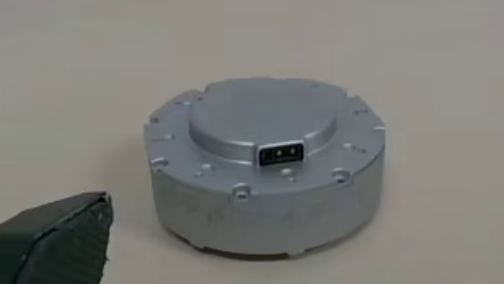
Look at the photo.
- Hey, how wide's the housing?
Options: 163 mm | 339 mm | 78 mm | 38 mm
- 78 mm
- What's the straight distance from the lid over to the housing?
Options: 11 mm | 22 mm
- 22 mm
- How far does the camera sit from the housing?
Options: 207 mm | 496 mm | 321 mm | 134 mm
- 207 mm
